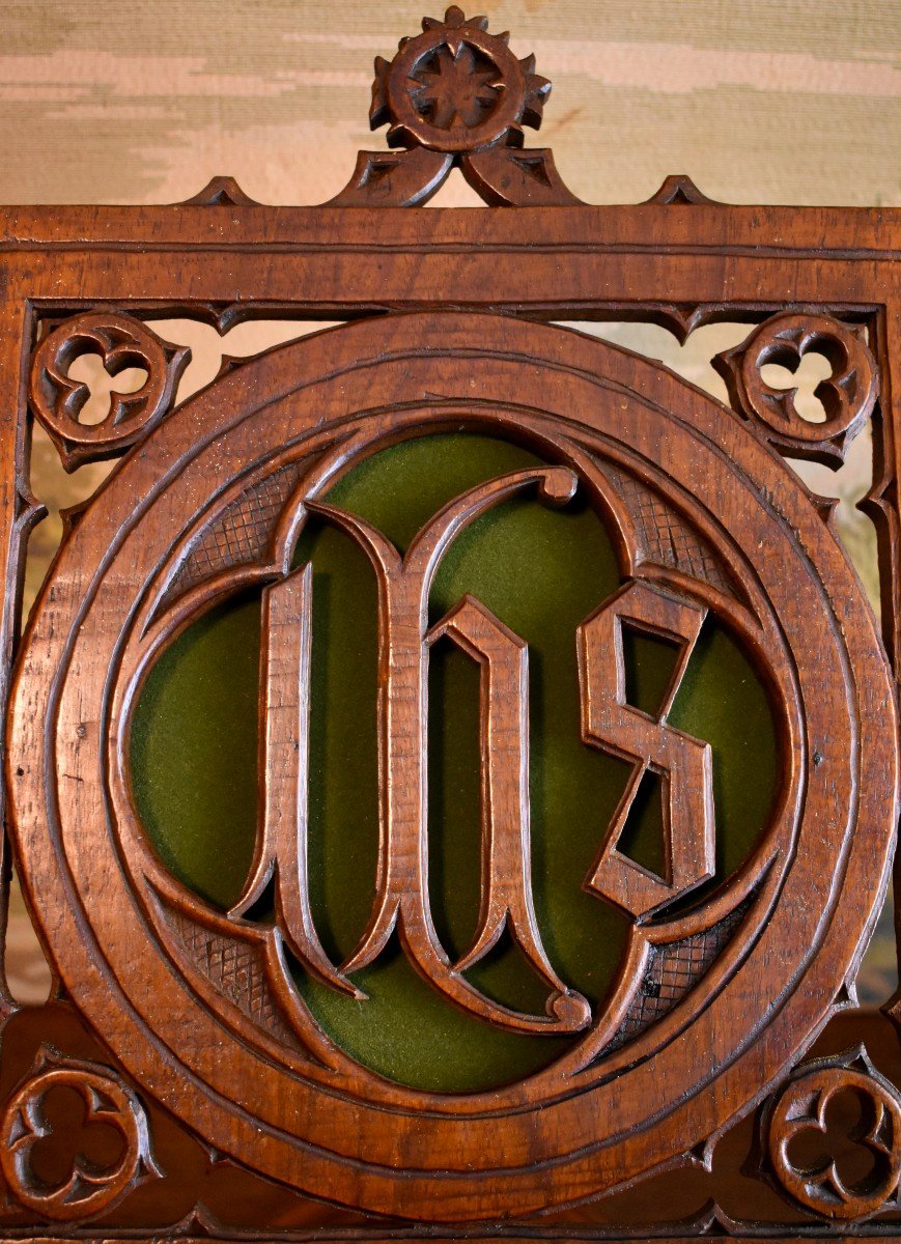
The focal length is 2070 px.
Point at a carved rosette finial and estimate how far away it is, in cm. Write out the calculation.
Position in the image: (457, 119)
Opposite edges: (360, 154), (546, 97)
Span in pixels = √((546 - 360)² + (154 - 97)²) = 195 px
True span ≈ 6.5 cm
Distance = focal length × true span / span in pixels = 2070 × 6.5 / 195 = 69.0 cm
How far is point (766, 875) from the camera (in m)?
0.641
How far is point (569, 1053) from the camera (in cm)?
63.1
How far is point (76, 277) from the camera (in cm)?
68.2
